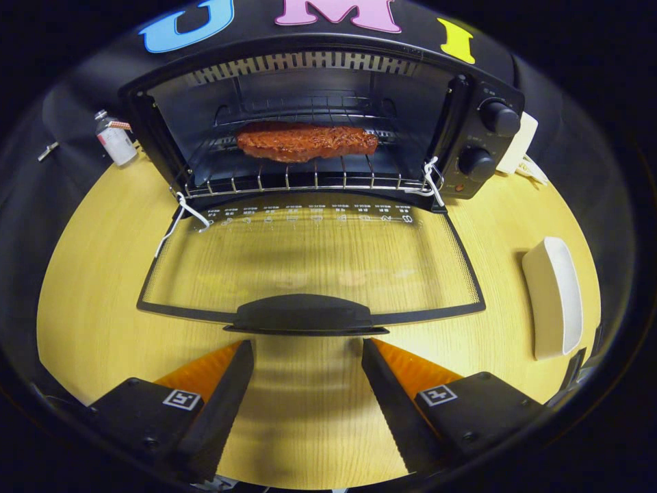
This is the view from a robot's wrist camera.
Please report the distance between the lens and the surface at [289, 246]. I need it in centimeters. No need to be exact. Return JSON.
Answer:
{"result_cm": 21}
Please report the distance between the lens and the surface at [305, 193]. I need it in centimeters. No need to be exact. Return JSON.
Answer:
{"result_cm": 24}
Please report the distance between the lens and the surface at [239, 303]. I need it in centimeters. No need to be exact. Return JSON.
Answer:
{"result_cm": 18}
